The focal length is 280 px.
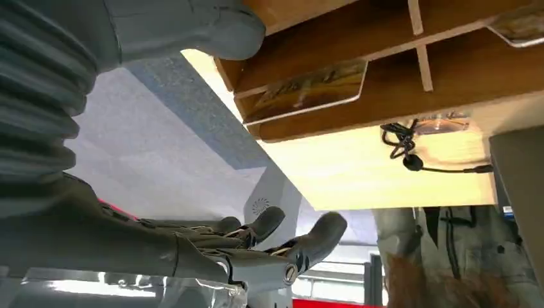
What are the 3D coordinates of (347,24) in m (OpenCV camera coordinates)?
(0.040, -0.071, 0.149)

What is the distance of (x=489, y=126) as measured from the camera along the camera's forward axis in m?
0.290

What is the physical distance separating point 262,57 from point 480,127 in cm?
26.2

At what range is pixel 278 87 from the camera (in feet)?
0.482

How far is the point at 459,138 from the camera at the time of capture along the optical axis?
31.4 cm

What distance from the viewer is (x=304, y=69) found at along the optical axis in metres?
0.142

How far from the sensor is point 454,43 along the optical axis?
13.8 centimetres

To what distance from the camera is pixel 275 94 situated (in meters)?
0.141

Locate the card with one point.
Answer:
(307, 90)

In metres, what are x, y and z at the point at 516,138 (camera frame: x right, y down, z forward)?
(0.247, -0.017, 0.277)

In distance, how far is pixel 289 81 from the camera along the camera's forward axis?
14.5 centimetres

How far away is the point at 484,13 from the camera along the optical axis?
104 mm

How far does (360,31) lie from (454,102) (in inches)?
2.21
